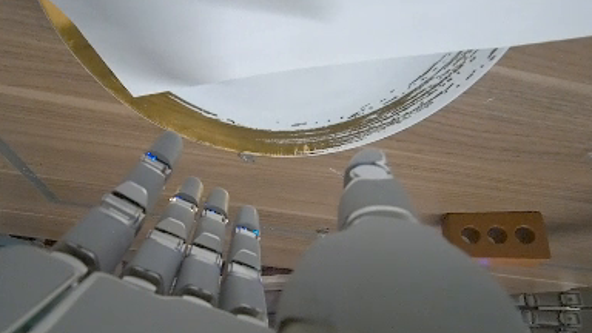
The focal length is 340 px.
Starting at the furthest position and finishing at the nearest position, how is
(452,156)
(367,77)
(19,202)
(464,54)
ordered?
(19,202), (452,156), (367,77), (464,54)

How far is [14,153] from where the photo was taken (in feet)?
1.197

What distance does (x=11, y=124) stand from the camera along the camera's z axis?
31.4 centimetres

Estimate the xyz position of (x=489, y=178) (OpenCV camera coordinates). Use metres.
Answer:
(0.188, 0.014, 0.367)

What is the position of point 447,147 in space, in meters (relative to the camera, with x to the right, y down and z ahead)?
(0.130, -0.013, 0.324)

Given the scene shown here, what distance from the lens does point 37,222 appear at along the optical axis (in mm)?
576

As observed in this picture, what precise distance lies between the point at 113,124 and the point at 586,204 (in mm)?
500

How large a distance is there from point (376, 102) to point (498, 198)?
230 mm

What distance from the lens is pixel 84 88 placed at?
0.883 feet

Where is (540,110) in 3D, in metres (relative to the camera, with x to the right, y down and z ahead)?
(0.173, -0.034, 0.278)

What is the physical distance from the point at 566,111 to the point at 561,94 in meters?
0.023

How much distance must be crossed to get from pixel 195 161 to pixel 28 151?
0.640ft

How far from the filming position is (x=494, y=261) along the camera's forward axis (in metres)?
0.430

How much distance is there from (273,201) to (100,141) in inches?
8.49

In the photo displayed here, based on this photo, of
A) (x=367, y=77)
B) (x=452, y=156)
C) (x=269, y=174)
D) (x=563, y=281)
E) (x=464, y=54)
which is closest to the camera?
(x=464, y=54)

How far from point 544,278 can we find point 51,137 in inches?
34.17

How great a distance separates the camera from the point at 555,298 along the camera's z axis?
46.0cm

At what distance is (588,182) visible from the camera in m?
0.369

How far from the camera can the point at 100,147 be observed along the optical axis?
0.348m

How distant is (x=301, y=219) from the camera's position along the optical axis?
50.8 cm

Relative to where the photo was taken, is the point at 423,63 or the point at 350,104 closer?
the point at 423,63

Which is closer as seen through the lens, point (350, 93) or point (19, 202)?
point (350, 93)

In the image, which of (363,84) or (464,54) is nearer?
(464,54)
